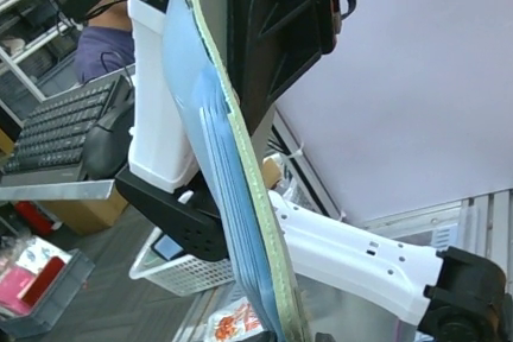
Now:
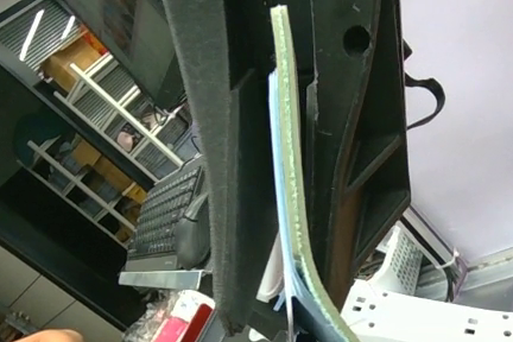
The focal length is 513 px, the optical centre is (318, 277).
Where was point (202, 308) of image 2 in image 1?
[53, 261]
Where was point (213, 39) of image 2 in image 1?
out of view
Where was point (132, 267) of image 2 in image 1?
[12, 182]
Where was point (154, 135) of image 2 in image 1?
[16, 63]
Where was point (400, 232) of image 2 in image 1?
[296, 187]
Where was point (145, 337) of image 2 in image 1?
out of view
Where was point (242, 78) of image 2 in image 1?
out of view
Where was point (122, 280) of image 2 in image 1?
out of view
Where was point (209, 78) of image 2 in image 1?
out of view
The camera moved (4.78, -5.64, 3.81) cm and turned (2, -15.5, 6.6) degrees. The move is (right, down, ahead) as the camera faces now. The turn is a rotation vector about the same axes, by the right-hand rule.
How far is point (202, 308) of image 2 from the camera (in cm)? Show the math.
Same point in image 1: (53, 261)
Lens distortion: small
Without the rotation = (53, 261) rotated by (-2, 15.5, -6.6) degrees = (211, 300)
Parallax in x = 211 − 202 = 9 px, too small to triangulate
Depth by eye ≈ 369.3 cm
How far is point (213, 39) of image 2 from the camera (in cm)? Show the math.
Same point in image 1: out of view, so can't triangulate
Depth by eye ≈ 14.6 cm
